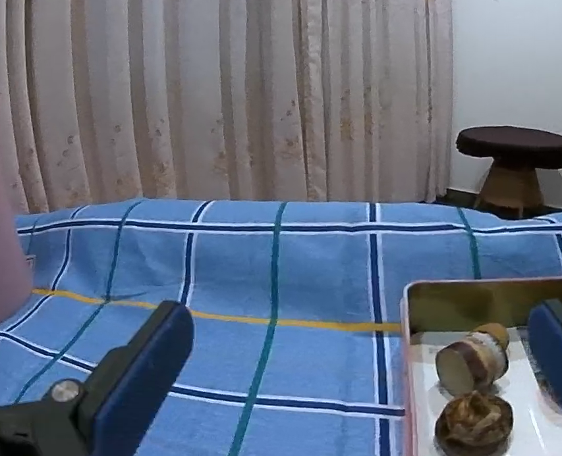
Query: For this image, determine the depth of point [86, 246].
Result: About 37.2 cm from the camera.
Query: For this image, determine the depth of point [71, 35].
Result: About 81.8 cm from the camera.
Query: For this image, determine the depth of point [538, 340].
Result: About 9.0 cm from the camera.
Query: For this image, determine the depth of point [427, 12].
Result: About 188.0 cm from the camera.
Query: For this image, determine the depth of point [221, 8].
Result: About 110.7 cm from the camera.
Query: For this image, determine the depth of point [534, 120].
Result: About 197.3 cm from the camera.
